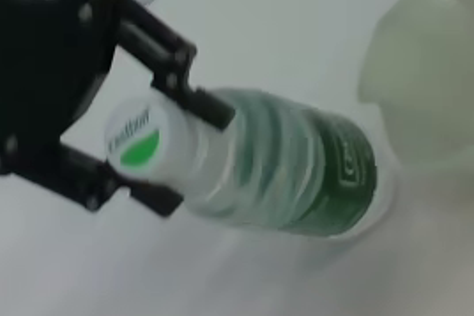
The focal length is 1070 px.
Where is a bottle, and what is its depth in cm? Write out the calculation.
Pixel: (280, 166)
Endpoints: (235, 224), (254, 91)
Span in pixels = sqrt((254 - 235)^2 + (224 - 91)^2) = 134 px
Physical span ≈ 5.7 cm
Distance from the camera = focal length * physical span / span in pixels = 1070 * 5.7 / 134 = 45.5 cm
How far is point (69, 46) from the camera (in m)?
0.40
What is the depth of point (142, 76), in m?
0.85
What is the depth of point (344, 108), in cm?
63.0
